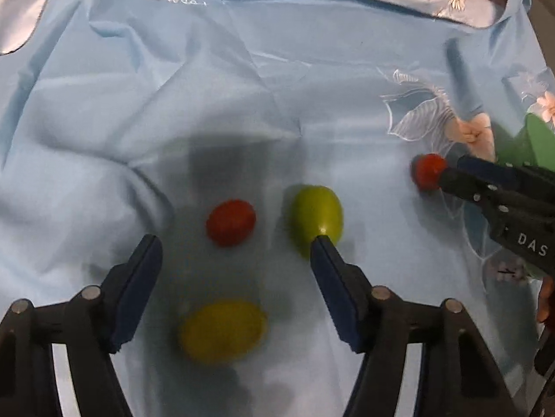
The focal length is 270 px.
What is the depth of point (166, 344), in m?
0.117
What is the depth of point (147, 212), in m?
0.141
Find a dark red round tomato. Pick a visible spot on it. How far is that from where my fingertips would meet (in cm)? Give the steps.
Where the fingertips would meet: pixel (240, 240), depth ~ 13.1 cm
Dark red round tomato: pixel (231, 221), depth ~ 14.6 cm
Ahead = object depth - fingertip depth = 14.6 - 13.1 = 1.5 cm
Right of the fingertips ~ -0.5 cm
Down from the fingertips ~ -0.7 cm
Total distance = sqrt(ahead**2 + right**2 + down**2) = sqrt(1.5**2 + (-0.5)**2 + (-0.7)**2) = 1.7 cm
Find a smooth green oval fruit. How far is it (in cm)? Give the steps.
Pixel: (316, 212)
Edge pixels: (290, 221), (343, 221)
Span in pixels = 343 - 290 = 53 px
Real span ~ 3.1 cm
Depth = focal length * real span / span in pixels = 270 * 3.1 / 53 = 15.8 cm
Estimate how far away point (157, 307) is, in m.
0.128
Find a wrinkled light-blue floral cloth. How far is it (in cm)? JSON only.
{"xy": [165, 70], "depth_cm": 21.5}
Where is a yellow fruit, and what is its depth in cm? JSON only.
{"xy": [223, 329], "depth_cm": 10.6}
